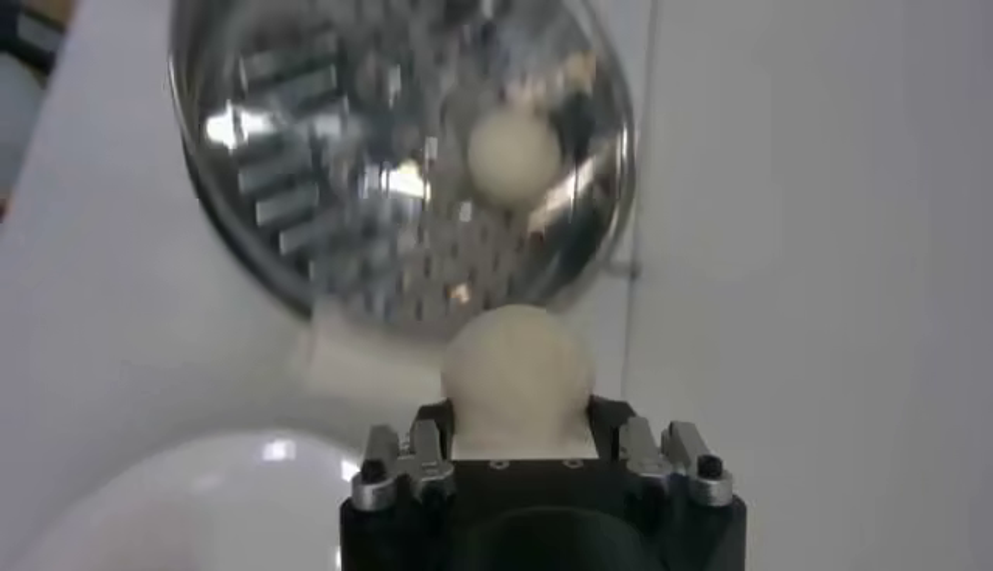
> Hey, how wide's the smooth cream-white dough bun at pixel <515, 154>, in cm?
Probably around 7.0 cm.
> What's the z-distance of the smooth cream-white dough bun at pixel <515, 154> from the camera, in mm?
About 379 mm.
